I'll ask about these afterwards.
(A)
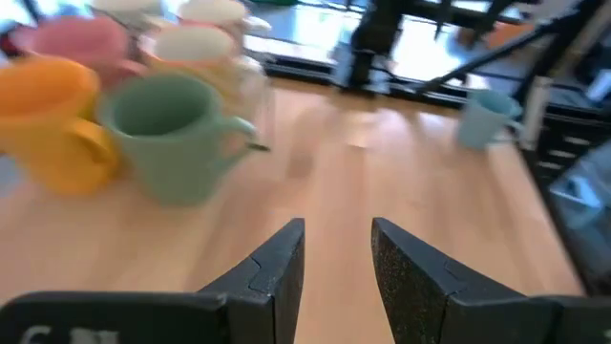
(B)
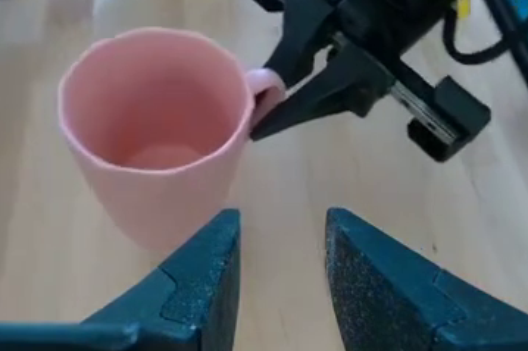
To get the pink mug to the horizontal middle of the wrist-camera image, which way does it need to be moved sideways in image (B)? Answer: Right
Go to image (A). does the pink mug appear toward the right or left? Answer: Left
